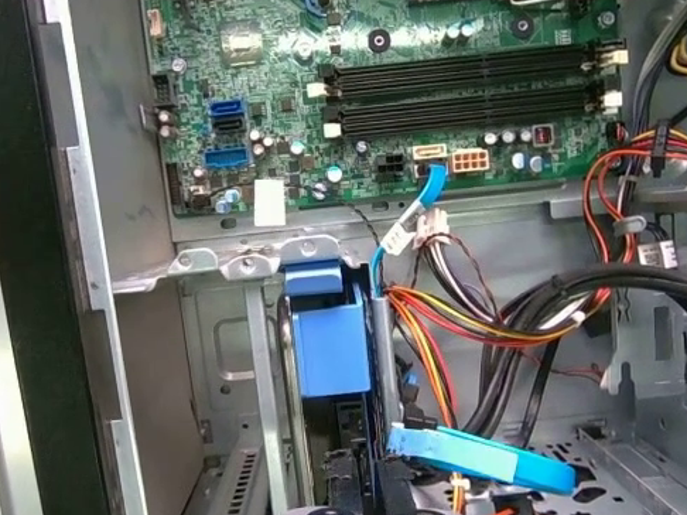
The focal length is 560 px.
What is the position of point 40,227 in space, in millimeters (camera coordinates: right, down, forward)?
(-80, -8, 144)

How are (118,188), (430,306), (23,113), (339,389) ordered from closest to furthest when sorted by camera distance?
(23,113), (339,389), (118,188), (430,306)

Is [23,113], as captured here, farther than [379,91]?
No

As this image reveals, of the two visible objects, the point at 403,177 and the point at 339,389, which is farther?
the point at 403,177

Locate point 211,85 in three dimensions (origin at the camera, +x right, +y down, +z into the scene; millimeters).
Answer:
(-70, -91, 296)

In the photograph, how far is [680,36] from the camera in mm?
285

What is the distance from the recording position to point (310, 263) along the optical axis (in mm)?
164

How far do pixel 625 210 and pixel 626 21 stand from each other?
0.347 ft

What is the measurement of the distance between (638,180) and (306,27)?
0.622 ft

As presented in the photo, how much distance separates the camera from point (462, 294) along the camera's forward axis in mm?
290

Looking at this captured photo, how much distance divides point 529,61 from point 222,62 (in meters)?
0.161

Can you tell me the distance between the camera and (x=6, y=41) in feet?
0.458

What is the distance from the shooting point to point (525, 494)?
0.872ft

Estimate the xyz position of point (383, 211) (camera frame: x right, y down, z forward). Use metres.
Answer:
(0.022, -0.025, 0.312)

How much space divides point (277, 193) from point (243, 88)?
0.082m

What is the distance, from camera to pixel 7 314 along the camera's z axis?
0.146 m

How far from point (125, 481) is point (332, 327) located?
75 millimetres

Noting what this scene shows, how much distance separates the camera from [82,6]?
219mm

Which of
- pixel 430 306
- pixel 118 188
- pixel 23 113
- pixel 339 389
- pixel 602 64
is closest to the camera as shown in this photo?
pixel 23 113

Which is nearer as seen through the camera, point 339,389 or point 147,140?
point 339,389

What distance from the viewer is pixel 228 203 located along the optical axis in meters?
0.298

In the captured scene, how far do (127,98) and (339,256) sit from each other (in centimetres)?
15.7

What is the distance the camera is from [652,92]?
0.297m
